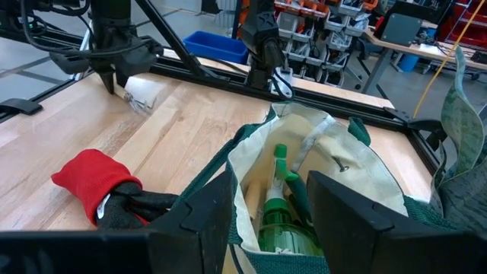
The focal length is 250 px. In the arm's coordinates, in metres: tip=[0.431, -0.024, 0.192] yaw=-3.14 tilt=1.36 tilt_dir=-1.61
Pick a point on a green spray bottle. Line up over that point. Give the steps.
Green spray bottle: at (284, 238)
Where the gripper would land: (245, 251)
Offset right in the image ≈ 0.051 m
Offset up in the image ≈ 0.062 m
Image right, in the arm's axes = (cos(yaw), sin(yaw)) = (cos(-3.14), sin(-3.14)) = (-1.000, -0.002)
Image up, in the arm's axes = (-sin(yaw), cos(yaw)) = (0.002, -1.000)
Move = offset right * image right + offset up * image up = 0.051 * (-1.000, -0.002) + 0.062 * (0.002, -1.000) = (-0.051, -0.062) m
Goal = tip + move = (0.431, -0.024) + (-0.051, -0.062) = (0.380, -0.086) m
Length of the move = sqrt((-0.051)^2 + (-0.062)^2) = 0.080 m
Lined up before the move (within 0.02 m)? 0.080 >= 0.02, so no
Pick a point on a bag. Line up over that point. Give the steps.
Bag: at (327, 149)
Where the gripper would land: (245, 251)
Offset right in the image ≈ 0.096 m
Offset up in the image ≈ 0.143 m
Image right, in the arm's axes = (cos(yaw), sin(yaw)) = (cos(-3.14), sin(-3.14)) = (-1.000, -0.002)
Image up, in the arm's axes = (-sin(yaw), cos(yaw)) = (0.002, -1.000)
Move = offset right * image right + offset up * image up = 0.096 * (-1.000, -0.002) + 0.143 * (0.002, -1.000) = (-0.096, -0.143) m
Goal = tip + move = (0.431, -0.024) + (-0.096, -0.143) = (0.335, -0.167) m
Length of the move = sqrt((-0.096)^2 + (-0.143)^2) = 0.172 m
Lined up before the move (within 0.02 m)? 0.172 >= 0.02, so no
